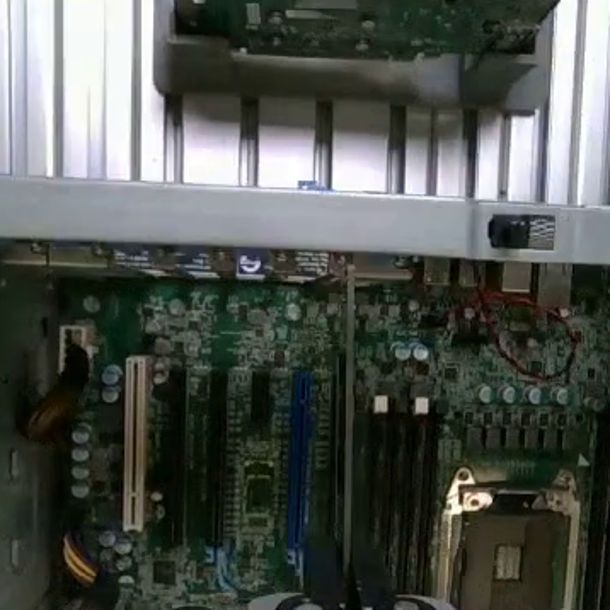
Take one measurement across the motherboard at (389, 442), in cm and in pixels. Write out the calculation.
True size ≈ 27.7 cm
Opposite edges: (65, 449), (595, 439)
Size in pixels = √((595 − 65)² + (449 − 439)²) = 530 px
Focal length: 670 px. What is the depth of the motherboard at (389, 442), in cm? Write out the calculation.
Depth = focal length × true size ÷ size in pixels = 670 × 27.7 ÷ 530 = 35.0 cm
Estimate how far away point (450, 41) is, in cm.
30.8
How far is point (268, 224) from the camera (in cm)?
18.6
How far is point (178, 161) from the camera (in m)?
0.35
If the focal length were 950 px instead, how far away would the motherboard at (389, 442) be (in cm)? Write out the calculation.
Depth = focal length × true size ÷ size in pixels = 950 × 27.7 ÷ 530 = 49.7 cm
